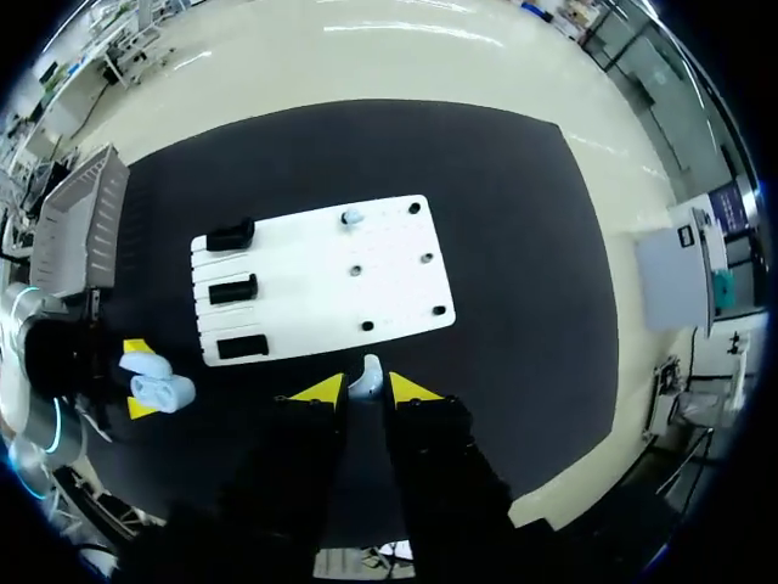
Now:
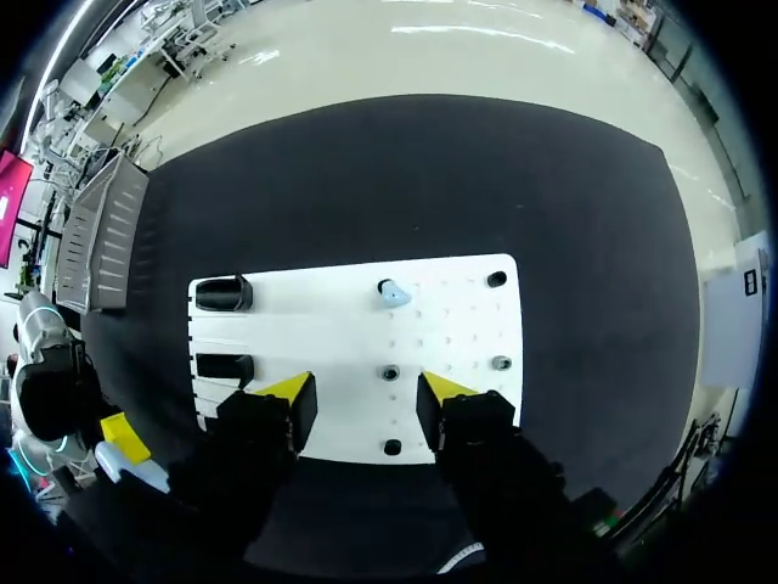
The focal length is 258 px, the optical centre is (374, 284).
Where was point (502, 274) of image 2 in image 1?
[417, 204]
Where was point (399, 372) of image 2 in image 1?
[362, 268]
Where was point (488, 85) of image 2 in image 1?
[406, 89]
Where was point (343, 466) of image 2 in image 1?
[333, 357]
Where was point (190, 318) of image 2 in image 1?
[193, 268]
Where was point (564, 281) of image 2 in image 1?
[463, 208]
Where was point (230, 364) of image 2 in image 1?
[240, 286]
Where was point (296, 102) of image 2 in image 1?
[265, 106]
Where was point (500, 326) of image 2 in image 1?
[422, 236]
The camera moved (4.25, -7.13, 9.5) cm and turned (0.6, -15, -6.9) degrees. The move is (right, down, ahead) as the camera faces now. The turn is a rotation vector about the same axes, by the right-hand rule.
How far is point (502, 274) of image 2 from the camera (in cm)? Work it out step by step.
Match in image 1: (417, 204)
Lens distortion: too large to triangulate
Depth ≈ 16.5 cm
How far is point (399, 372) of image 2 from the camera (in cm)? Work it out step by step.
Match in image 1: (362, 268)
Lens distortion: small
Without the rotation = (362, 268) rotated by (-0.6, 15, 6.9) degrees = (432, 273)
Shift in y = 273 − 372 = -99 px
Pixels from centre = 273 − 284 = -11 px
Depth = (focal length × move down − pixels from centre × move ahead) / shift = (258 × (-7.13) − (-11) × 9.5) / (-99) = (-1839.54 − (-104.5)) / (-99) = -1735.04 / (-99) = 17.5 cm
